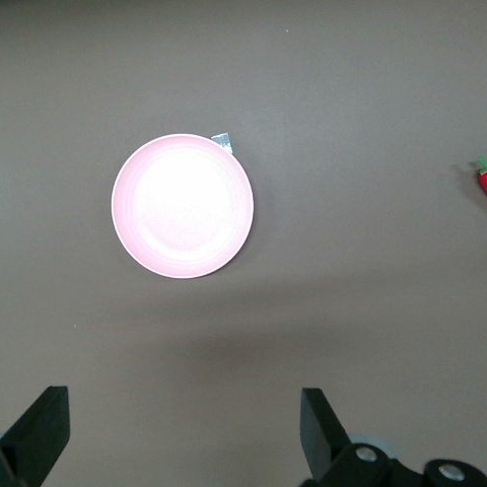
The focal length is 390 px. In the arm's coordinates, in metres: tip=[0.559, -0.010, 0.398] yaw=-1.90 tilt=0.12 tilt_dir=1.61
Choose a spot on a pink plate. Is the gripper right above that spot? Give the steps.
Pink plate: pixel (182, 200)
Going straight down, the gripper lands at: (235, 256)
Offset right in the picture ~ -0.074 m
Offset up in the picture ~ 0.077 m
Picture right, in the arm's axes = (cos(yaw), sin(yaw)) = (cos(-1.90), sin(-1.90)) = (-0.323, -0.946)
Picture up, in the arm's axes = (-sin(yaw), cos(yaw)) = (0.946, -0.323)
Move = offset right * picture right + offset up * picture up = -0.074 * (-0.323, -0.946) + 0.077 * (0.946, -0.323) = (0.097, 0.045) m
Target = tip + move = (0.559, -0.010) + (0.097, 0.045) = (0.656, 0.035) m
Length of the move = sqrt(0.097**2 + 0.045**2) = 0.107 m
Lined up (within 0.02 m)? 0.107 >= 0.02, so no
